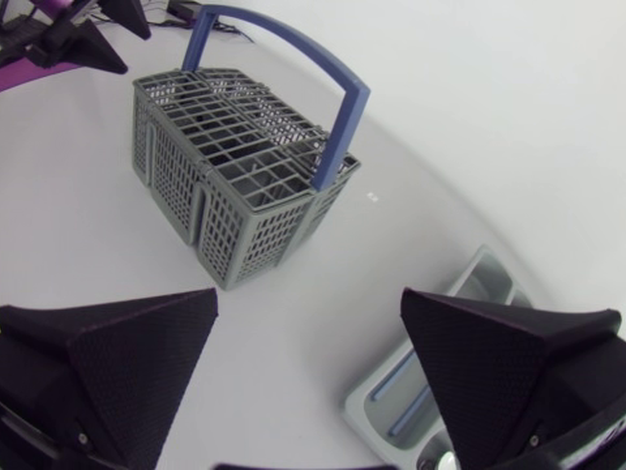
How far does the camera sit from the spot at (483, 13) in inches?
16.7

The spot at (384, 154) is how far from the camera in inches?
23.9

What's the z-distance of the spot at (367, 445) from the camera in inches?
8.8

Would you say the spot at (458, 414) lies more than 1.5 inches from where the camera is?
Yes.

